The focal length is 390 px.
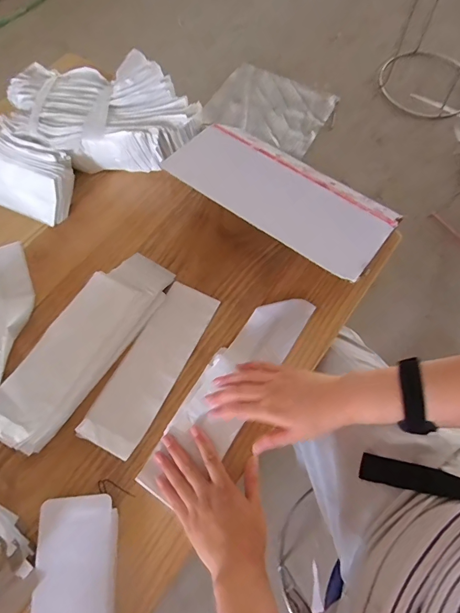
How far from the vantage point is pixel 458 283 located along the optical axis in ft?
3.659

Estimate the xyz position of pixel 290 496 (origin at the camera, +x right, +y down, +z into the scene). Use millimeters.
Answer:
(147, 459, 947)

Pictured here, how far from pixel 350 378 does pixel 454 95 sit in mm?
1394

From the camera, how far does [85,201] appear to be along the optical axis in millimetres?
668

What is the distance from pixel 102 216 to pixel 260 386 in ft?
1.302

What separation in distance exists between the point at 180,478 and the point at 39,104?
625 mm

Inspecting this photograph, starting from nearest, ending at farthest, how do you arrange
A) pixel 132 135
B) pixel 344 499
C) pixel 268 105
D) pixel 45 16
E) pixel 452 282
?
1. pixel 344 499
2. pixel 132 135
3. pixel 452 282
4. pixel 268 105
5. pixel 45 16

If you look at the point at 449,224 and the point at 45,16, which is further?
the point at 45,16

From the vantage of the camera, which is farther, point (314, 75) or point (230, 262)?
point (314, 75)

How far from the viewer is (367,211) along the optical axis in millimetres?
560

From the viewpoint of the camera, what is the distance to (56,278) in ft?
2.044

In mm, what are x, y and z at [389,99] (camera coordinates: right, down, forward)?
(577, -747, 1393)

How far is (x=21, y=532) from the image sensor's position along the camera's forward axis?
48.0 cm

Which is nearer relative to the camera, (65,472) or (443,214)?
(65,472)

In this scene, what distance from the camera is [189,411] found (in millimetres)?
524

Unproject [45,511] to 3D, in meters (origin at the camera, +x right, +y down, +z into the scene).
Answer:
(-0.217, 0.242, 0.473)

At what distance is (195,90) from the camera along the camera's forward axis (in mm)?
1357

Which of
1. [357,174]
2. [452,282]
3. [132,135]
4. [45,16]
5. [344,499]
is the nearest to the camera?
[344,499]

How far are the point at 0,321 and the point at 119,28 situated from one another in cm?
142.3

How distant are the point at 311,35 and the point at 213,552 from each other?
5.226 feet

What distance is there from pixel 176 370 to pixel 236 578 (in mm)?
254

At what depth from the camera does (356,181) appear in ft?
4.254

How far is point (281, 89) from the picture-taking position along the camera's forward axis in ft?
4.756
